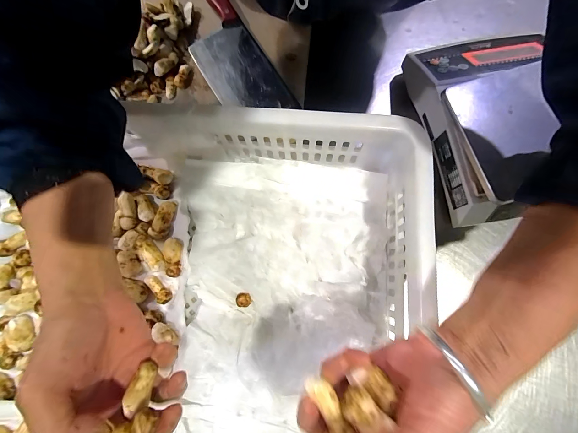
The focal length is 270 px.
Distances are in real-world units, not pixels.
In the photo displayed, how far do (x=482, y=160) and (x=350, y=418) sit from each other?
10.61 inches

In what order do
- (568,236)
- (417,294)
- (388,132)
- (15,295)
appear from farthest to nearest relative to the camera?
1. (15,295)
2. (388,132)
3. (417,294)
4. (568,236)

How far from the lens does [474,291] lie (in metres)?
0.21

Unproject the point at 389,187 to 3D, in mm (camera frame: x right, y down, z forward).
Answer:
(129, -37, 348)

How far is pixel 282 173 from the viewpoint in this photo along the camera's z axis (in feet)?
1.21

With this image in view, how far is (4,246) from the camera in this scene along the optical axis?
1.138 ft

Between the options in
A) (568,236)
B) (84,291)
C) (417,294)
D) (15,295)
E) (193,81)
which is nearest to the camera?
(568,236)

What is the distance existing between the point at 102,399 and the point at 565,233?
0.34 meters

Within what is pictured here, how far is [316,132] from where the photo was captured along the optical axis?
12.01 inches

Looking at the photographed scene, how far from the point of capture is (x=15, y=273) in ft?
1.12

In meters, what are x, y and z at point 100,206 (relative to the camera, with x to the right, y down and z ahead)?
(-0.163, -0.008, 0.232)

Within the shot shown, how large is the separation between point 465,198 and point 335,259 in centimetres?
16.1

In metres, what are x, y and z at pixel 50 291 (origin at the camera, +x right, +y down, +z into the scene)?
(-0.170, 0.054, 0.193)

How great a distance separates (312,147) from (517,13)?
16.22 inches

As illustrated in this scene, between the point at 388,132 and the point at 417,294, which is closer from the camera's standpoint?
the point at 417,294

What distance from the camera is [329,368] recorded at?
0.20 meters

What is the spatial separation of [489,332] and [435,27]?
1.494 ft

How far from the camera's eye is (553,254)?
0.17m

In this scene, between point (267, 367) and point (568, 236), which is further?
point (267, 367)

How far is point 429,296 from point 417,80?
0.28 metres

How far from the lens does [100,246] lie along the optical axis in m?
0.22

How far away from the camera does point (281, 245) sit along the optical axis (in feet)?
1.13

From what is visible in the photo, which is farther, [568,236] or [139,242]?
[139,242]
